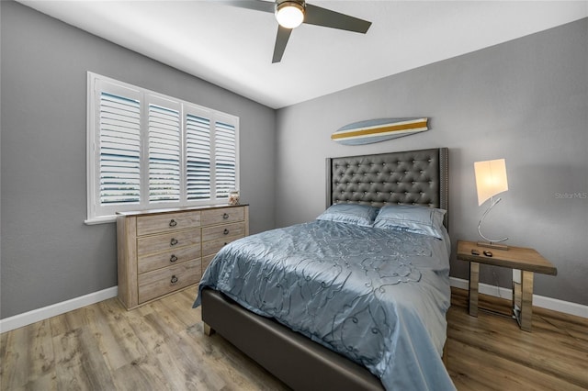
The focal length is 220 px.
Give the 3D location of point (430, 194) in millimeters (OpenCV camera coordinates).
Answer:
(1573, -16, 2572)

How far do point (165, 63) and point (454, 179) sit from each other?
3.64 m

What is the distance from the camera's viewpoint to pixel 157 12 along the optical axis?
6.16ft

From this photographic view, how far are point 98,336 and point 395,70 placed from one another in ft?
13.1

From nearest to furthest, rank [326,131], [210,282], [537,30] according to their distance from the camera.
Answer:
[210,282] < [537,30] < [326,131]

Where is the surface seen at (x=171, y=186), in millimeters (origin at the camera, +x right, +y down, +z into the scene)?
(-1529, -109, 2781)

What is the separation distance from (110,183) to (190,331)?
1.68 metres

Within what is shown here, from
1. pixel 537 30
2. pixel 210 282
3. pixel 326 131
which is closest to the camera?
pixel 210 282

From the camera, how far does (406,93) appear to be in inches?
111

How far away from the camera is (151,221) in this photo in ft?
7.34

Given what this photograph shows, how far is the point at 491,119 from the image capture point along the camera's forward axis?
91.4 inches

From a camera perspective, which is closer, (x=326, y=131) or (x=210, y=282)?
(x=210, y=282)

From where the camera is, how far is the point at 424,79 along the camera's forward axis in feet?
8.79

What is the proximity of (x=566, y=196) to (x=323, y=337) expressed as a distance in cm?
257

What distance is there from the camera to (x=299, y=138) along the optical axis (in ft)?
12.7

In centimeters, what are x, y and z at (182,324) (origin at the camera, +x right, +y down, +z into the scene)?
(-95, 110, 190)

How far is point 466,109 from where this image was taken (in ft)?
8.04

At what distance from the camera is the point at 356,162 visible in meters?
3.16

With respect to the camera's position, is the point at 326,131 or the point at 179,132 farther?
the point at 326,131

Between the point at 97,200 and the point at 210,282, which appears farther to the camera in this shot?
the point at 97,200

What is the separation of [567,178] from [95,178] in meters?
4.40

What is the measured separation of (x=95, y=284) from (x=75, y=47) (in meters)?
2.27

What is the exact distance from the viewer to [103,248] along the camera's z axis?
7.45 ft
